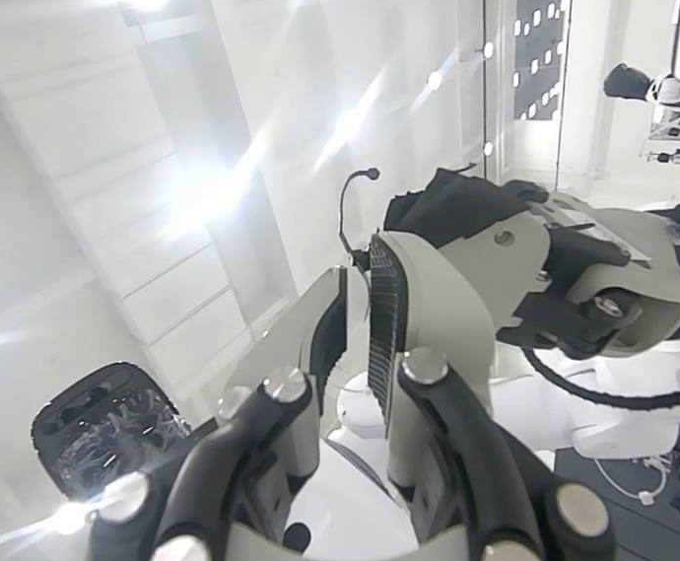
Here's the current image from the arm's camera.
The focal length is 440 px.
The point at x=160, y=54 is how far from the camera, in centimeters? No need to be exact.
about 274cm
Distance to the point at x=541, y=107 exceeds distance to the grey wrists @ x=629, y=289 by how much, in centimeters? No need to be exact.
about 576cm
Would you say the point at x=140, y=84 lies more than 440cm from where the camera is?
no
